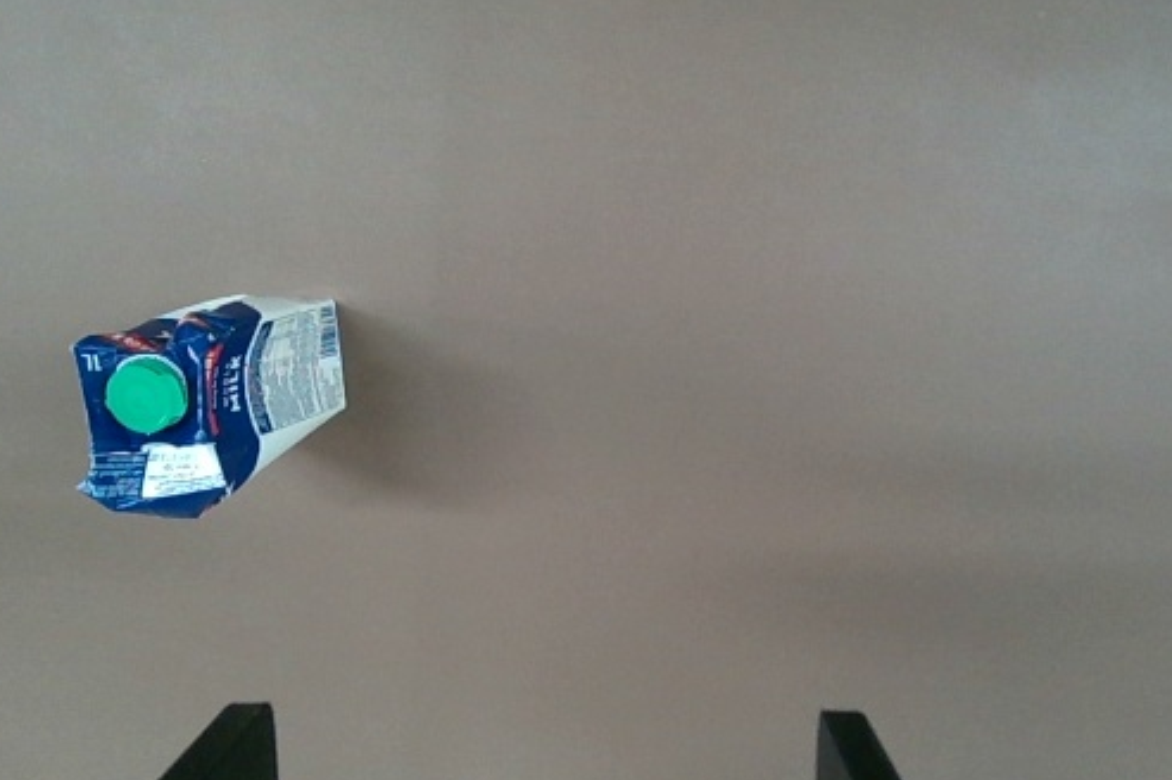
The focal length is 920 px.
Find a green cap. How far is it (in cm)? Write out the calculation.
Pixel: (148, 388)
Edges: (105, 394), (186, 394)
Size in the image = 186 - 105 = 81 px
Real size ≈ 3.4 cm
Distance = focal length · real size / size in the image = 920 · 3.4 / 81 = 38.6 cm
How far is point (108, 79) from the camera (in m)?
0.555
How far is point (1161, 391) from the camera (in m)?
0.603
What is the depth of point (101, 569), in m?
0.613
